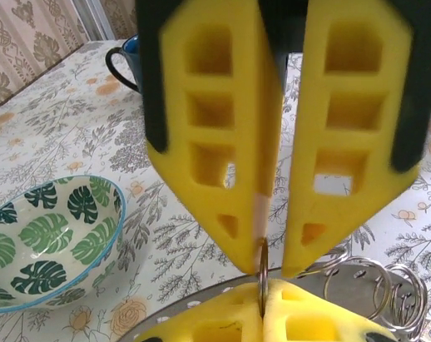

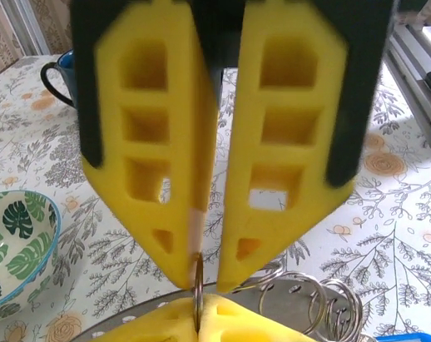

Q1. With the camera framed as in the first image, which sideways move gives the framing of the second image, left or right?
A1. right

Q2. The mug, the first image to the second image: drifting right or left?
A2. left

